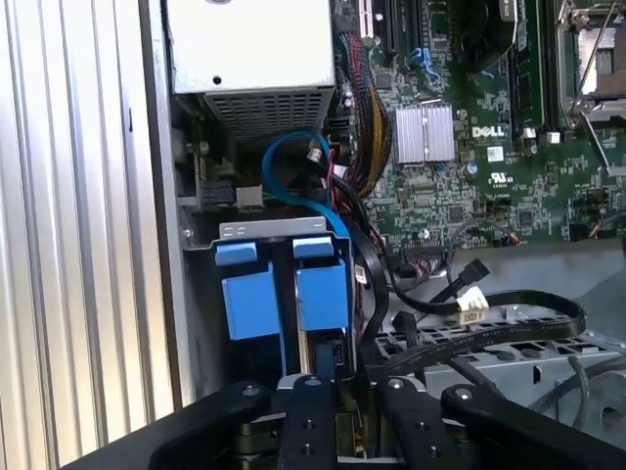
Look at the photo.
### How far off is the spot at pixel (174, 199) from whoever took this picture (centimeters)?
14.3 cm.

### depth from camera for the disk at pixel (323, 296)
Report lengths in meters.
0.162 m.

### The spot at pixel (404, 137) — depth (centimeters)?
29.1 cm.

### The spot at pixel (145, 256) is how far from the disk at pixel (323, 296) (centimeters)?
20.0 cm.

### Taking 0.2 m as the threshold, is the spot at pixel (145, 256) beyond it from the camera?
Yes.

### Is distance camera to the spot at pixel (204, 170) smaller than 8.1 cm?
No.

